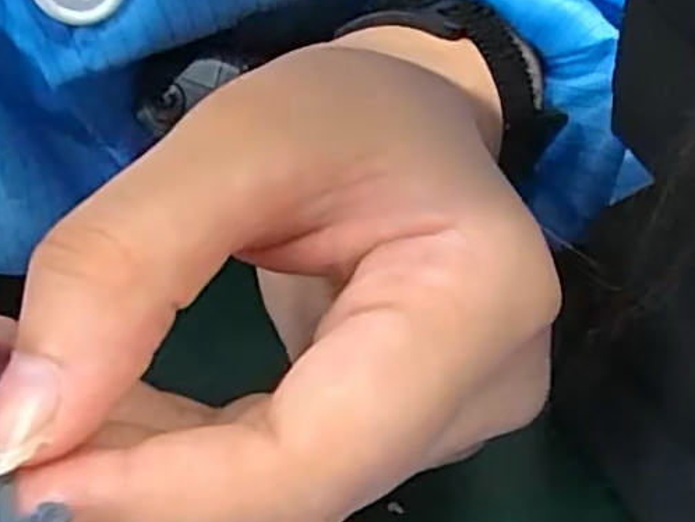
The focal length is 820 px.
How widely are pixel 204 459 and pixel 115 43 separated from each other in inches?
4.88

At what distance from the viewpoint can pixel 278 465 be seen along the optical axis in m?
0.11

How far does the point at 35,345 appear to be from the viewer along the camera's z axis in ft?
0.36

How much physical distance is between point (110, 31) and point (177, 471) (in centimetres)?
12.4

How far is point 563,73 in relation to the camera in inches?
8.34

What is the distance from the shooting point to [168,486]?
10.7 cm

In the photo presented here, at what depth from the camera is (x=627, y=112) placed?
0.520ft

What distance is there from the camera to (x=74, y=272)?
0.362 ft

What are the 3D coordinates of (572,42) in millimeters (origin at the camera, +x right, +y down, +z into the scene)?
(59, -56, 208)

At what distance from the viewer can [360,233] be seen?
0.13m

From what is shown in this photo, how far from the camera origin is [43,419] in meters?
0.11

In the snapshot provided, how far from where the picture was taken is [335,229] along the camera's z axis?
13.1 cm

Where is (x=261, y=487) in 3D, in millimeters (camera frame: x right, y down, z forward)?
(-11, 29, 105)

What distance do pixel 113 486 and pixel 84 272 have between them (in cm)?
2.8

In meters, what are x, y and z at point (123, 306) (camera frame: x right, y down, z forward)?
(-0.029, 0.006, 0.110)

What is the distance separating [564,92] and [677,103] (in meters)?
0.07
